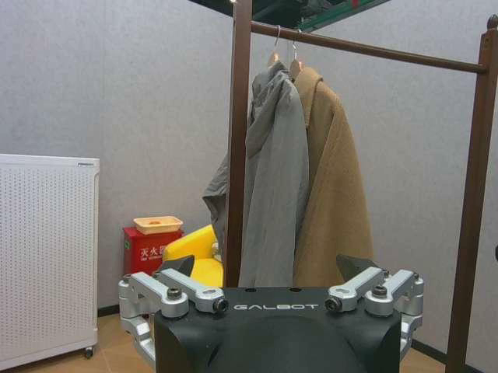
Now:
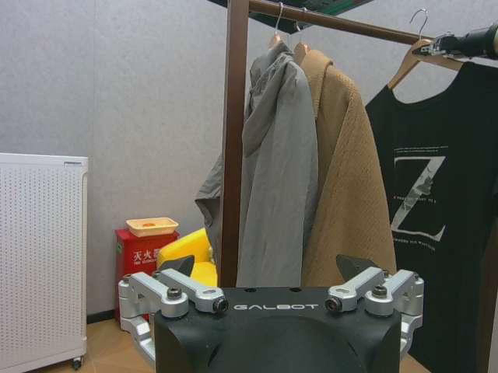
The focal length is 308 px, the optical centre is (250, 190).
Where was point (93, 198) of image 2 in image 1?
[102, 198]
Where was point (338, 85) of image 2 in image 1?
[325, 99]
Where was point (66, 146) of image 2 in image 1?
[77, 148]
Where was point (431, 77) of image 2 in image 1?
[423, 82]
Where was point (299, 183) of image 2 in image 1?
[293, 180]
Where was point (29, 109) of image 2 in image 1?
[44, 113]
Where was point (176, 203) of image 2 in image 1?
[180, 202]
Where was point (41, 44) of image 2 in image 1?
[55, 52]
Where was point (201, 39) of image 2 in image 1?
[204, 45]
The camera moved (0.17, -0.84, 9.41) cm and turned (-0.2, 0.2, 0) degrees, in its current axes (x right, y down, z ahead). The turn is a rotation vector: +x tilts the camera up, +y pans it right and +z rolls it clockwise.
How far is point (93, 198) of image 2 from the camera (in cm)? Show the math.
Same point in image 1: (102, 198)
Lens distortion: small
Corrected for the turn = (102, 198) rotated by (0.2, -0.2, 0) degrees = (101, 197)
Disparity in x = 101 - 93 = 8 px, too small to triangulate
Depth by eye: about 187.3 cm
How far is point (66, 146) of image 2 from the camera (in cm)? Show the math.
Same point in image 1: (77, 148)
Lens distortion: small
Corrected for the turn = (77, 148) rotated by (0.2, -0.2, 0) degrees = (75, 147)
Disparity in x = 75 - 66 = 9 px, too small to triangulate
Depth by eye: about 175.8 cm
